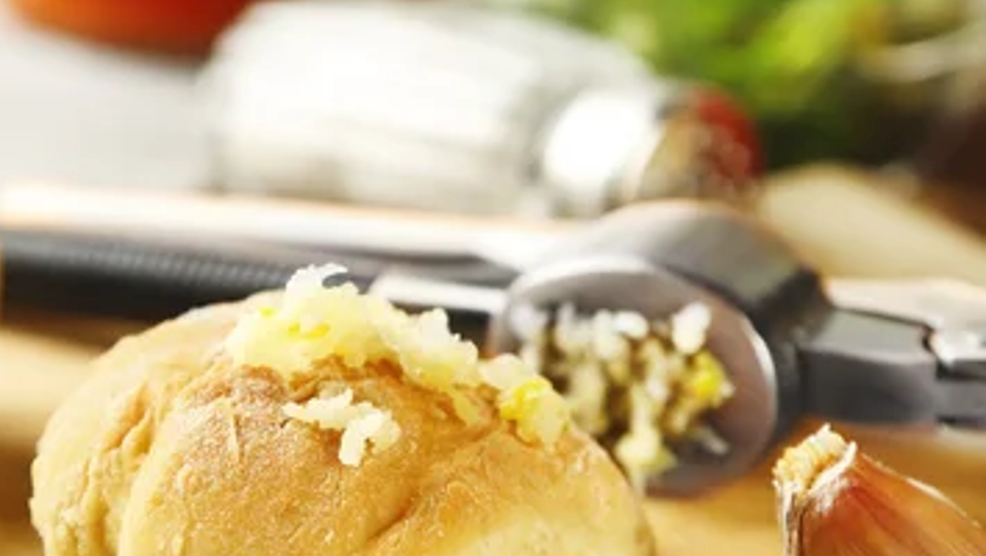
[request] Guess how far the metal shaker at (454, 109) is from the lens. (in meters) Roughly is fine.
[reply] Somewhere near 0.54 m.
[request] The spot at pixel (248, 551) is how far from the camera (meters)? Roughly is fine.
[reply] Approximately 0.40 m.
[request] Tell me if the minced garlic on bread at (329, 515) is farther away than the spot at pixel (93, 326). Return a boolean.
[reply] False
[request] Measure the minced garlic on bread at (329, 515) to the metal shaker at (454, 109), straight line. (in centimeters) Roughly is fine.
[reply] Approximately 15 cm.
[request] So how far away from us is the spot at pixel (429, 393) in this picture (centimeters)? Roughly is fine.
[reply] 41 cm or so.
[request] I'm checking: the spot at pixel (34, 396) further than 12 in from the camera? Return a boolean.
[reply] True
